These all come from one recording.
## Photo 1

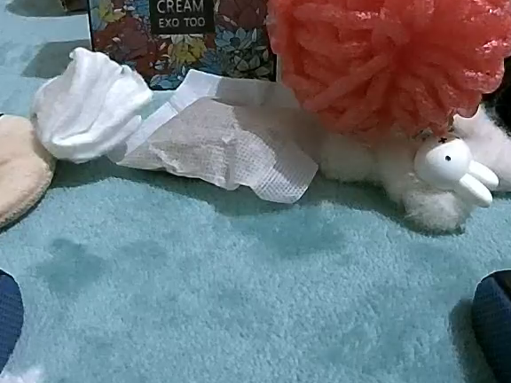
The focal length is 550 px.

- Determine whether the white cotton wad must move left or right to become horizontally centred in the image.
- right
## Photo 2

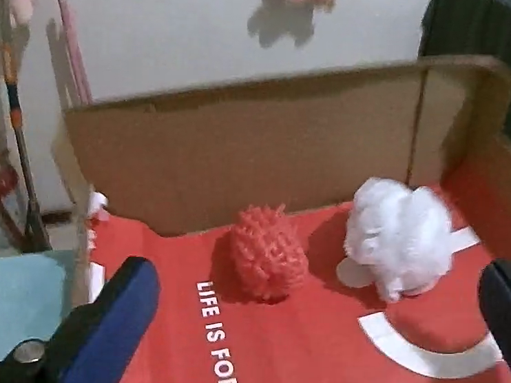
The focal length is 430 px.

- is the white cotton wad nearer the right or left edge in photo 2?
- right
